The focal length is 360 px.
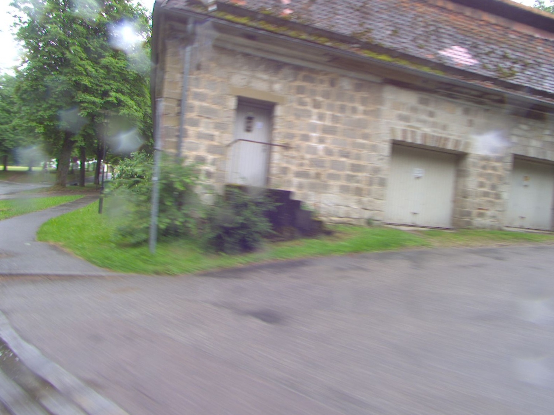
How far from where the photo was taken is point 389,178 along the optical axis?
1043 centimetres

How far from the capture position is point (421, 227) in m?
10.7

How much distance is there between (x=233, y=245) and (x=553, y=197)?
11848mm

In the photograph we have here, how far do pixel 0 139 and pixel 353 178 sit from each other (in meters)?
59.1

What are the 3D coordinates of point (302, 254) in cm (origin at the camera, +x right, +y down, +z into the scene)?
(49, 85, 679)

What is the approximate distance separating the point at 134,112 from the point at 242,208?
836 inches

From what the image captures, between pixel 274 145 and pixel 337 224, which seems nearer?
pixel 274 145

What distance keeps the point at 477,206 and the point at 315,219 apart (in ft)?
17.6

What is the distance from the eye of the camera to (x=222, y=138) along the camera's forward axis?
8.40 m

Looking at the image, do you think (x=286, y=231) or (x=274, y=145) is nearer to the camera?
(x=286, y=231)

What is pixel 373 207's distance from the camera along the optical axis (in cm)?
974

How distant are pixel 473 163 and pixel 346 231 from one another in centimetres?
505

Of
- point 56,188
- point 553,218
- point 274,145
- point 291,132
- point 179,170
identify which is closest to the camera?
point 179,170

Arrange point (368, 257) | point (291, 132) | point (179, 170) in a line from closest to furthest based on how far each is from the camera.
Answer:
point (368, 257) → point (179, 170) → point (291, 132)

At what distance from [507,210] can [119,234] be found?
1132cm

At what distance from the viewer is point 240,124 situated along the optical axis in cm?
903

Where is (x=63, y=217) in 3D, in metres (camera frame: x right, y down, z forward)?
(-6.50, 0.29, 11.03)

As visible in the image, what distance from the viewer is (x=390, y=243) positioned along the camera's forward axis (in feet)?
25.6

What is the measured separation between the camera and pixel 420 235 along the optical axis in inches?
364

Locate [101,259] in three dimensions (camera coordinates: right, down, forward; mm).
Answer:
(-3080, 886, 6348)

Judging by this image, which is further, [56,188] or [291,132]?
[56,188]

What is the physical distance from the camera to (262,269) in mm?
6250

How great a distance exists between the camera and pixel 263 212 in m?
7.41
